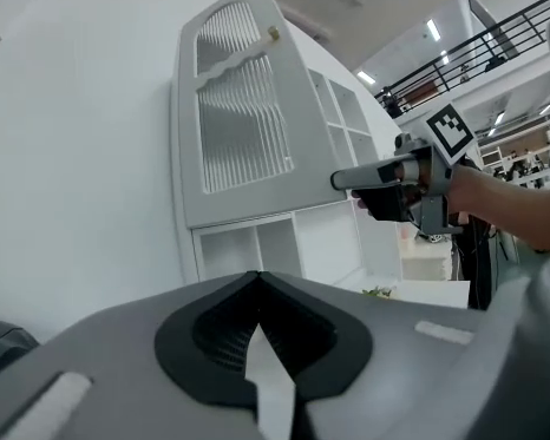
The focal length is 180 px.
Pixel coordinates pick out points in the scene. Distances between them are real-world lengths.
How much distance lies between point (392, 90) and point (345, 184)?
5.025 meters

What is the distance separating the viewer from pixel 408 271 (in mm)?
1173

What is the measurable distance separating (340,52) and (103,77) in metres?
5.173

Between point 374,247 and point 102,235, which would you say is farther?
point 374,247

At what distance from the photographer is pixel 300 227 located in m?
0.819

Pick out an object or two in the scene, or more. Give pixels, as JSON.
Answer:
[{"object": "door", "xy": [241, 115]}]

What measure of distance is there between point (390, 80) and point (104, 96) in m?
6.686

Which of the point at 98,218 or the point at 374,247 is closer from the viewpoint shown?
the point at 98,218

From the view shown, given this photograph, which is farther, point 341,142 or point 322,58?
point 322,58

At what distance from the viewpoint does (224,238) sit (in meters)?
0.622

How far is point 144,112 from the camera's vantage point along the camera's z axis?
0.462 m

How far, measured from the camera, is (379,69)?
11.689 feet

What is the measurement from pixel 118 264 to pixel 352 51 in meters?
5.637

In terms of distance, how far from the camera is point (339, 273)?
0.947m

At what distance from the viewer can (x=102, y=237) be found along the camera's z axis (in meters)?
0.398

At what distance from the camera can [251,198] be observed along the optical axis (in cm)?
27.9

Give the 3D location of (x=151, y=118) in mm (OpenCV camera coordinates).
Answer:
(-439, -353, 478)

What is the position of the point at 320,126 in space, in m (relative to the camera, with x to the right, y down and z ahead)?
(0.067, -0.130, 0.228)
